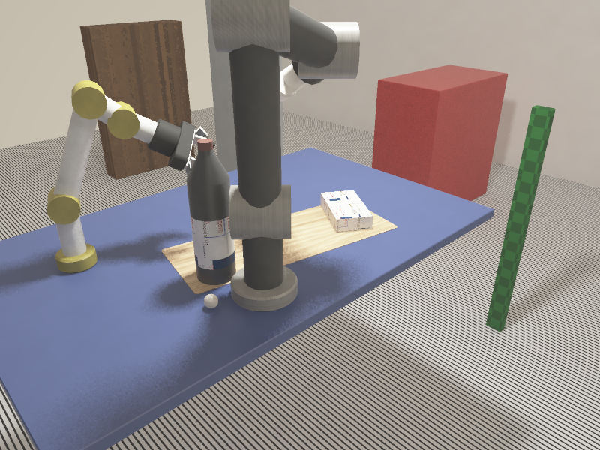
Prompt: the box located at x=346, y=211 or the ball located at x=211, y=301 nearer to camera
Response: The ball.

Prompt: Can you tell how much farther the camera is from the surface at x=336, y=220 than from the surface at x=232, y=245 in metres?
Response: 0.210 metres.

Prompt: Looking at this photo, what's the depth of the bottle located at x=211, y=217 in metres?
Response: 1.018 metres.

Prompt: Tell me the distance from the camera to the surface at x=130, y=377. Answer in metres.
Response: 0.849 metres.

